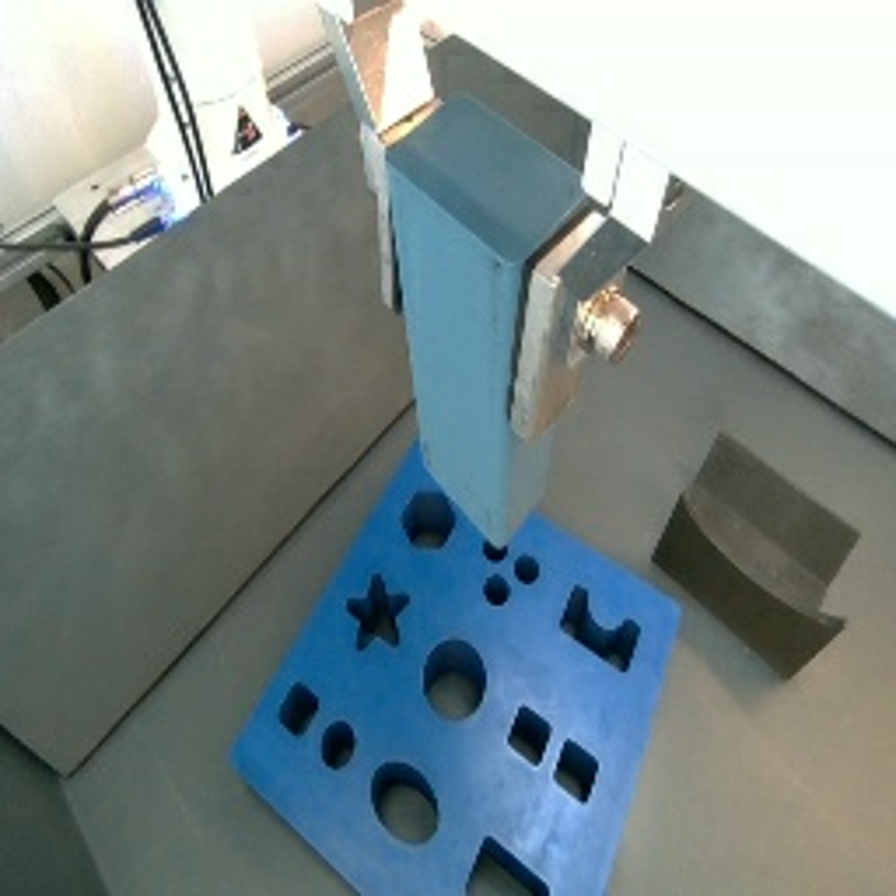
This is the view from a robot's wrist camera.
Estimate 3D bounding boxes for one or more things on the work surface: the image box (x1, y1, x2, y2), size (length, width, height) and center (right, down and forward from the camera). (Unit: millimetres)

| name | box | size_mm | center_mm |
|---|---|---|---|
| dark gray curved block | [654, 434, 858, 676] | [118, 107, 64] | [248, 57, 440] |

